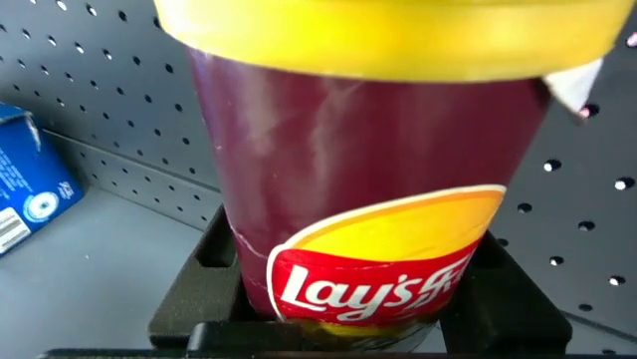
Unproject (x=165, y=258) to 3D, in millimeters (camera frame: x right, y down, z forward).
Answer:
(-141, 74, 300)

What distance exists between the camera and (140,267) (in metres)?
0.292

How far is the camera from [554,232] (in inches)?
6.20

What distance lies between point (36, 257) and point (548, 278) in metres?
0.399

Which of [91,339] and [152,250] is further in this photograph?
[152,250]

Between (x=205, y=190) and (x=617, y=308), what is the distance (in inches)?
11.07

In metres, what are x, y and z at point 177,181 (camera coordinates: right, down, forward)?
(-0.127, 0.003, 0.296)

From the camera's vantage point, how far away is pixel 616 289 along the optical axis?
15.8cm

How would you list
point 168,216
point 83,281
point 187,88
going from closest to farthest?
point 187,88, point 83,281, point 168,216

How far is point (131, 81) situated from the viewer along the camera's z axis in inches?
9.54

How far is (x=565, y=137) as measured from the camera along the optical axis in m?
0.134

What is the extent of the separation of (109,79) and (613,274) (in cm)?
34.1

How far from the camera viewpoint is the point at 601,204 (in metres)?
0.141

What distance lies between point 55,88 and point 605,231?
0.408 meters

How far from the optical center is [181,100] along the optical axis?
0.230 m

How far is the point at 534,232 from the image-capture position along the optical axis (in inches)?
6.38

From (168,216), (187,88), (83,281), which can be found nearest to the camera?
(187,88)

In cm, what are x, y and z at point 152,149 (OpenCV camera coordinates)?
(-14.3, -2.5, 28.1)

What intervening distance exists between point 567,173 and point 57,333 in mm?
340

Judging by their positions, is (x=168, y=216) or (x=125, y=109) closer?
(x=125, y=109)

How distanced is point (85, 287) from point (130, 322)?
61 millimetres

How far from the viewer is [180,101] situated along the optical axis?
0.231m

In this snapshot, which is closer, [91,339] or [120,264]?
[91,339]
